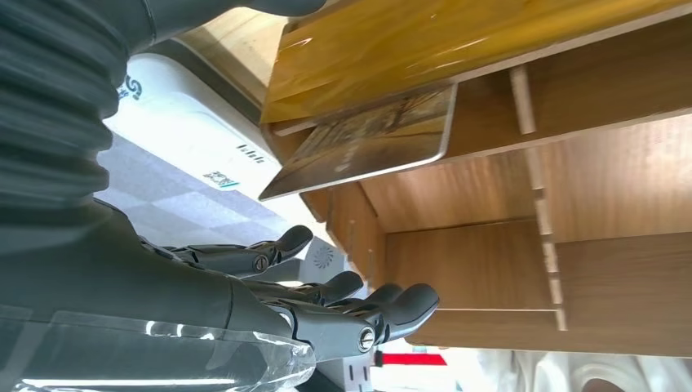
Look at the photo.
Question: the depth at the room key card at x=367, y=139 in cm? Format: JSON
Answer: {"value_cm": 10.7}

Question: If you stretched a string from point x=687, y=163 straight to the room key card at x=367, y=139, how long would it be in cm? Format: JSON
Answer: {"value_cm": 16.4}

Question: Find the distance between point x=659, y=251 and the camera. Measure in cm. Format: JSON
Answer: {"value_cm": 19.3}

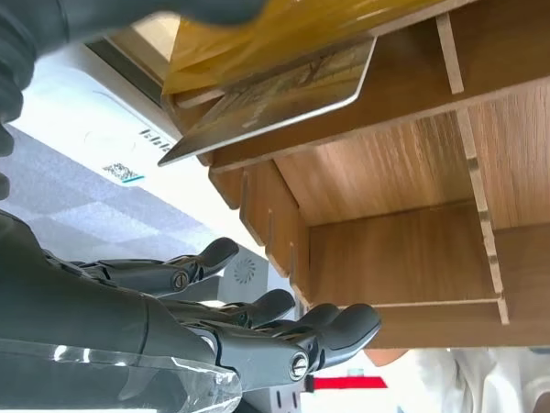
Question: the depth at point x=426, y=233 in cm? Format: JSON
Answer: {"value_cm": 21.6}

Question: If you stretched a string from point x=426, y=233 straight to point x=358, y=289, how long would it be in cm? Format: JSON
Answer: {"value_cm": 4.8}

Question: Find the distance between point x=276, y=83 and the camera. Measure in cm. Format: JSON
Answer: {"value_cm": 12.3}

